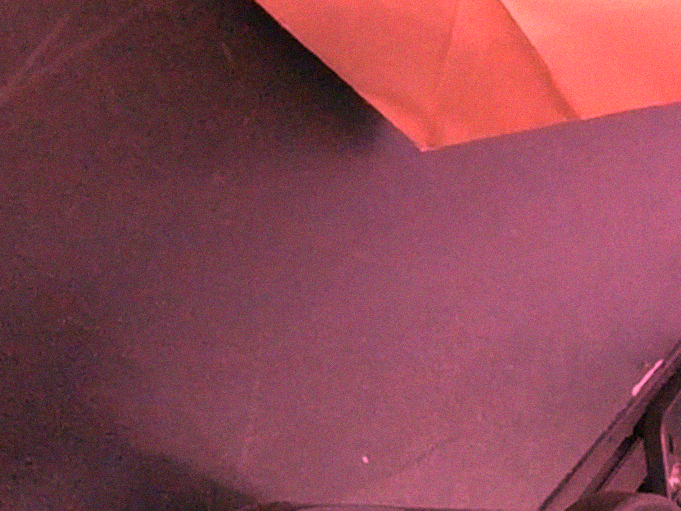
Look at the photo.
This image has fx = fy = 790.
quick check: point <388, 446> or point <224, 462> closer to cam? Point <224, 462> is closer to the camera.
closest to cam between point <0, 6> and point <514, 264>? Point <0, 6>, by the look of it.
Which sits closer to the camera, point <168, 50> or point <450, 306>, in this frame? I'd say point <168, 50>.
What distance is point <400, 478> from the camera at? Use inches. Looks like 8.7 inches.
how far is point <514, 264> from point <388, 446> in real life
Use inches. Approximately 3.6 inches.
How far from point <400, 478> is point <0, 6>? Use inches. Just about 6.0 inches.
